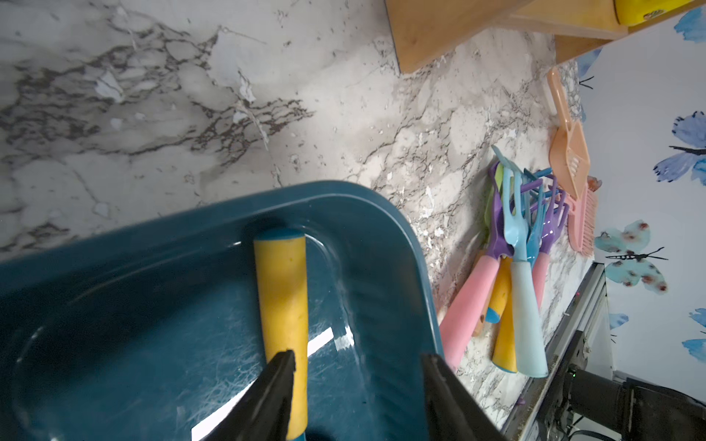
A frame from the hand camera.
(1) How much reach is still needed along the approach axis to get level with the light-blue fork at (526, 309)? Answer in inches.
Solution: 4.9
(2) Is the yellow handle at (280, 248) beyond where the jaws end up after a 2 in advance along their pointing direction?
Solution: no
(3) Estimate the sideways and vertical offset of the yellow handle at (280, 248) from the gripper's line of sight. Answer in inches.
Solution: left: 1.4 / up: 1.0
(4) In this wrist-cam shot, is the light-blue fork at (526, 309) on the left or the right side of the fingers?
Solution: right
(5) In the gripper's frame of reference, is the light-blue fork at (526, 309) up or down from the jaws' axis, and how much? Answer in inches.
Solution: down: 3.8
